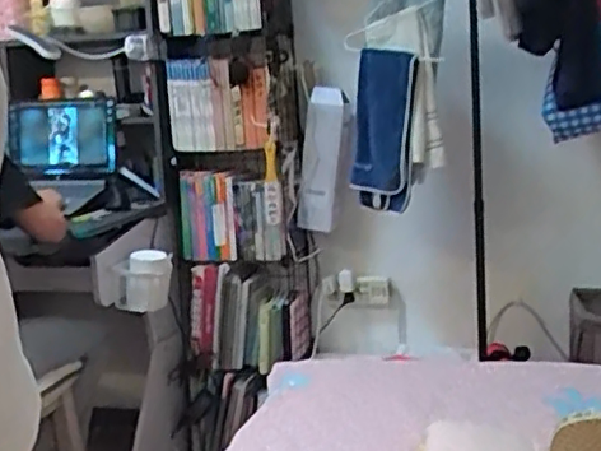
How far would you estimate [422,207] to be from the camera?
1.766 meters

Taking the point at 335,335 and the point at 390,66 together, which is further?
the point at 335,335

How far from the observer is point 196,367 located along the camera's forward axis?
6.717 ft

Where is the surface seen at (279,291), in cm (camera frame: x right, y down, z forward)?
(-5.7, 17.7, 202.2)

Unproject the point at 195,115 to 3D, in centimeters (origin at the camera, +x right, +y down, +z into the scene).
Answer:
(-27.0, -28.3, 193.1)

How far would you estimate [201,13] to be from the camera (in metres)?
1.858

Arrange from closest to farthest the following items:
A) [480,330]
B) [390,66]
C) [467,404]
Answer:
1. [467,404]
2. [390,66]
3. [480,330]

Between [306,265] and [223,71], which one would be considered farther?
[306,265]

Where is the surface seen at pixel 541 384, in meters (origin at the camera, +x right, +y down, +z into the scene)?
(0.483, 0.317, 1.475)

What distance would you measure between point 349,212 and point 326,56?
39.9 centimetres

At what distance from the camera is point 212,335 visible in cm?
203.6

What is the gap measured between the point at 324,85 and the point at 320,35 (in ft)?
0.410

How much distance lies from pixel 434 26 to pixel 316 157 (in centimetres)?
50.2

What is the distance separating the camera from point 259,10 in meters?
1.812

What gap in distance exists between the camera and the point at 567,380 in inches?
58.50

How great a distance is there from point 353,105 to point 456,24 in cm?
34.3

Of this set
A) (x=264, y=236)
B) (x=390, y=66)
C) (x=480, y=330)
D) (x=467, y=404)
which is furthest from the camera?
(x=264, y=236)

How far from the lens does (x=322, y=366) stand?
1.584 m

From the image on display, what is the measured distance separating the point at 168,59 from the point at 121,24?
0.150 metres

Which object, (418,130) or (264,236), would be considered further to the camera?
(264,236)

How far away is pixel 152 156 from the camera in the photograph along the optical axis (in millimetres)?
1991

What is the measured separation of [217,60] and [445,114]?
60.5cm

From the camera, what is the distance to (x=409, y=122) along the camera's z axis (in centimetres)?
163.2
